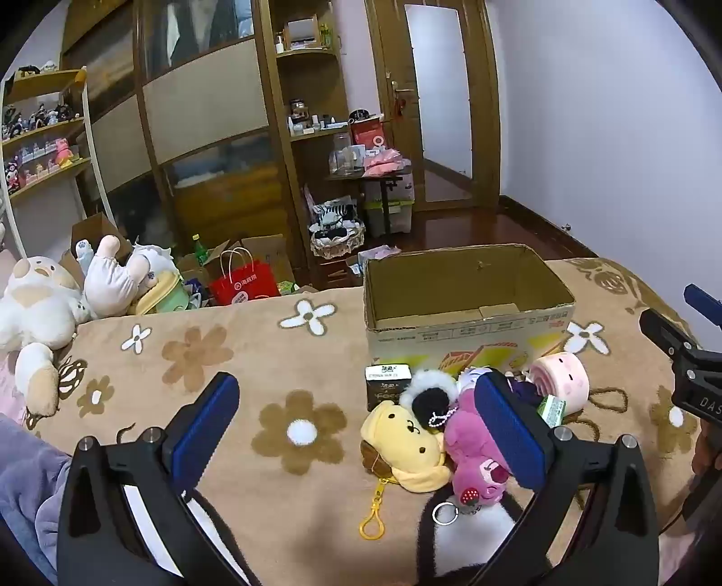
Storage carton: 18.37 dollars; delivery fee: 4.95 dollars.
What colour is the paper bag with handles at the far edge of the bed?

Red

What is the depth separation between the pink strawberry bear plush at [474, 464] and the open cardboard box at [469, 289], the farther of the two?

21.0cm

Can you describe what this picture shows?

A bedroom seen from above a bed, with gripper jaws in the foreground, a cardboard box and a pile of small plush toys on a floral blanket, and shelves, a wardrobe and a door behind.

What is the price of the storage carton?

18.37 dollars

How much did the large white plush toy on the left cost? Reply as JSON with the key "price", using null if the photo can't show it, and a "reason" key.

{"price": null, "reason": "The photo doesn't show what the plush toy cost."}

